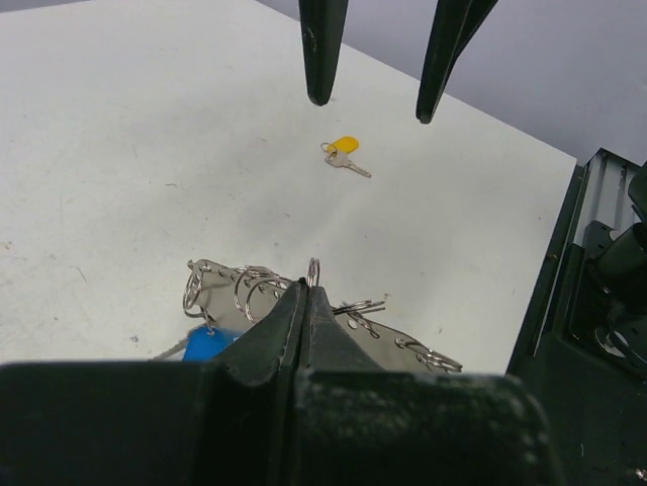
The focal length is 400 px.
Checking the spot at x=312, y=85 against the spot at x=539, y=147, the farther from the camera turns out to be the spot at x=539, y=147.
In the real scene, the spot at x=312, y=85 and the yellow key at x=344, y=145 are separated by 32 centimeters, point to point.
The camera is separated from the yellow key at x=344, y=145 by 46 centimeters.
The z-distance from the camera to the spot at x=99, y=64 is 47 centimeters.
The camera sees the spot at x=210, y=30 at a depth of 59 centimeters.
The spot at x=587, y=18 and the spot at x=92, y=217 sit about 64 centimeters from each other.
